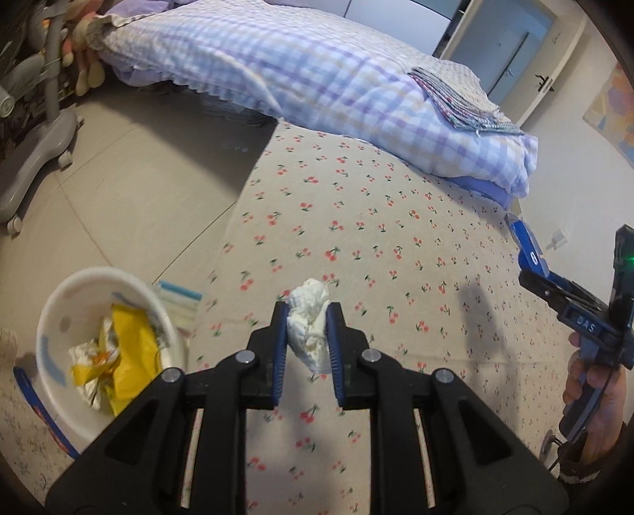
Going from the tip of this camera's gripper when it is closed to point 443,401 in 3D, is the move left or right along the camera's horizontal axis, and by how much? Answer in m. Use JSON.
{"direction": "right", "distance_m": 0.038}

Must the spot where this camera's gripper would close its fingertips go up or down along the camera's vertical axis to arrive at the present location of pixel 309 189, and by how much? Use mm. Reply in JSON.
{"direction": "up", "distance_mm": 110}

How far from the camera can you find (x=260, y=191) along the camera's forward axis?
280 mm

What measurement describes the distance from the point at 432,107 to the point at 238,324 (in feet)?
1.47

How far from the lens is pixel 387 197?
32.1cm

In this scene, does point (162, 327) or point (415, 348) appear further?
point (415, 348)

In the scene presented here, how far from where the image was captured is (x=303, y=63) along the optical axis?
387 mm

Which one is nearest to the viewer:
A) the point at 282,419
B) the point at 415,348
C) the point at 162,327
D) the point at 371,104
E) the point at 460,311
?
the point at 282,419

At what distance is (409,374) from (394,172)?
1.125 ft

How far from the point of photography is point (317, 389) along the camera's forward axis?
0.18 metres

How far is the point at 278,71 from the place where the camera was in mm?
406

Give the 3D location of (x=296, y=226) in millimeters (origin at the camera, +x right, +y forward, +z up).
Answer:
(-12, 265, 26)

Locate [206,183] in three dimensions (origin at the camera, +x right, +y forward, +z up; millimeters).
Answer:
(-293, 650, 192)

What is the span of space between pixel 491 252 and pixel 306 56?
513 millimetres

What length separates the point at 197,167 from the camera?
0.67 meters

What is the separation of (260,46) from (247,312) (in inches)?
21.04

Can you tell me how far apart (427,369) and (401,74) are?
0.50 meters

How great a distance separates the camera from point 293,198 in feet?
0.94

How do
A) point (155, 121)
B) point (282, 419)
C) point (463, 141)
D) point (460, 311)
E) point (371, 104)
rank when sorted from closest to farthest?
point (282, 419)
point (460, 311)
point (463, 141)
point (371, 104)
point (155, 121)

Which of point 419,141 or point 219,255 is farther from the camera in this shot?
point 419,141

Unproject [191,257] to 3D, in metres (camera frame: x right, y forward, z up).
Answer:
(-0.277, 0.537, -0.019)

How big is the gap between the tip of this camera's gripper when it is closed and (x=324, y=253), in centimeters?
12.6

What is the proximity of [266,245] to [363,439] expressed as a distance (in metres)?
0.21

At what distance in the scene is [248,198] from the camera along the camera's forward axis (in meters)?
0.27

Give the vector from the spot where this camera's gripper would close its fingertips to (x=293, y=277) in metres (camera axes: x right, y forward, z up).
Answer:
(-0.014, 0.103, 0.008)

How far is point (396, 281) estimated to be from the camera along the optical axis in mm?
257

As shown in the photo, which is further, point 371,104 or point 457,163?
point 371,104
